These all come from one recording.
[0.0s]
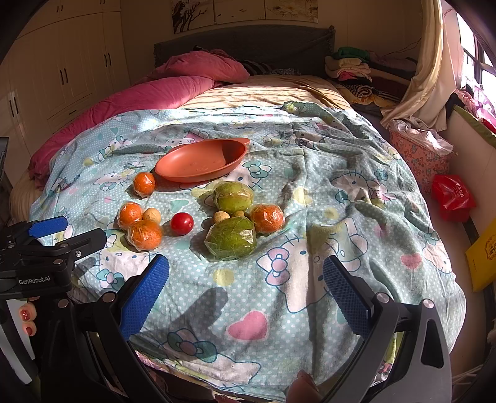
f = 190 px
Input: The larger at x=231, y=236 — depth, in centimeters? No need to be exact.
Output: 18
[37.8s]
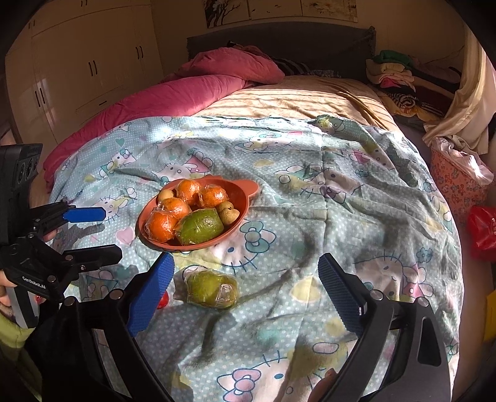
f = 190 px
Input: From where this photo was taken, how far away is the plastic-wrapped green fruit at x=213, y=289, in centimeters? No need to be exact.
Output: 15
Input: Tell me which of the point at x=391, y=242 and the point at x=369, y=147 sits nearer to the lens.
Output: point at x=391, y=242
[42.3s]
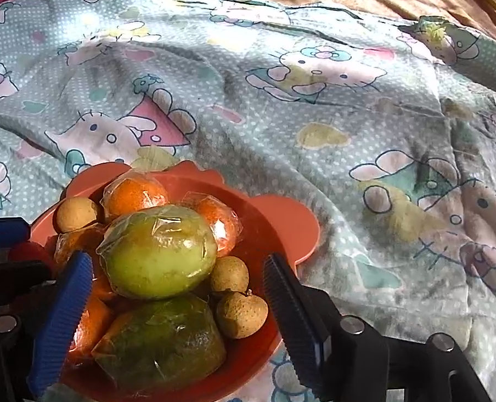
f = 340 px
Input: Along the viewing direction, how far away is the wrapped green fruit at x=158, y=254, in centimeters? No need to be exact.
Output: 13
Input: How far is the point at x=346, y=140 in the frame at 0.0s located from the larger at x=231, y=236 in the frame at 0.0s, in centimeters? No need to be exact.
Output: 32
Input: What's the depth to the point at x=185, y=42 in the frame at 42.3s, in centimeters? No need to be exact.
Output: 32
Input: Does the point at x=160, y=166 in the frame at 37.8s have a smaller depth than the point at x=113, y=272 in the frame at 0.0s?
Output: no
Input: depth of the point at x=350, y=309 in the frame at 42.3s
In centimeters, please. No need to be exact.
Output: 15
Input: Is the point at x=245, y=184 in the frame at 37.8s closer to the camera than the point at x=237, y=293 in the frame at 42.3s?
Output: no
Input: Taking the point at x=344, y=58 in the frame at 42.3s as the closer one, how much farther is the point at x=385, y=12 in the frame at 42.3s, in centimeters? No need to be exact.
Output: 9
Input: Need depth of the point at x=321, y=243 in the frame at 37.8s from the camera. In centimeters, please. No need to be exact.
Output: 18
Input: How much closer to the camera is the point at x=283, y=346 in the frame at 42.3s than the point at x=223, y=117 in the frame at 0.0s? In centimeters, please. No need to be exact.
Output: 38
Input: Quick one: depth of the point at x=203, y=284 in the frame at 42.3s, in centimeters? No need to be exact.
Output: 15
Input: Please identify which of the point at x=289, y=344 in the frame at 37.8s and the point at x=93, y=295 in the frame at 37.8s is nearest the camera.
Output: point at x=289, y=344 in the frame at 37.8s
